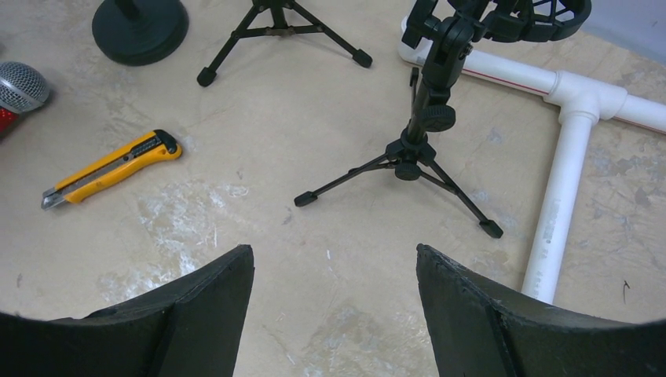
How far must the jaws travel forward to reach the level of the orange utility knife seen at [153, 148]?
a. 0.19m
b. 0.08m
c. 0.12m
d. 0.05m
a
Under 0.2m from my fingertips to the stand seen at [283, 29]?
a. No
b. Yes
a
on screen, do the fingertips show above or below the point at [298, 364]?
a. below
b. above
b
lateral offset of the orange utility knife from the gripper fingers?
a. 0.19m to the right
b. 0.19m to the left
b
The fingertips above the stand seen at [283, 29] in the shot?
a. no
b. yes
a
